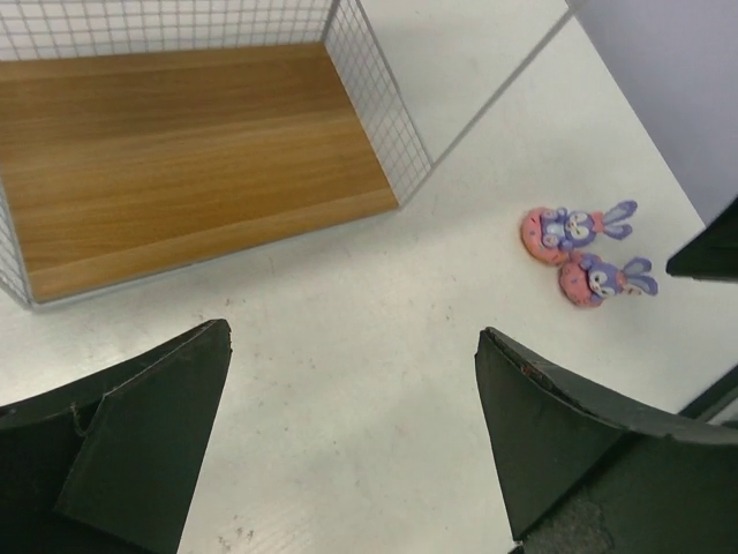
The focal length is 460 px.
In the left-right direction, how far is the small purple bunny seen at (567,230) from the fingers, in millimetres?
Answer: right by 202
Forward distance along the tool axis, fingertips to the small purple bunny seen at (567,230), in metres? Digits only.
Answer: 0.247
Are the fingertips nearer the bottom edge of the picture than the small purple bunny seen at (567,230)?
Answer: yes
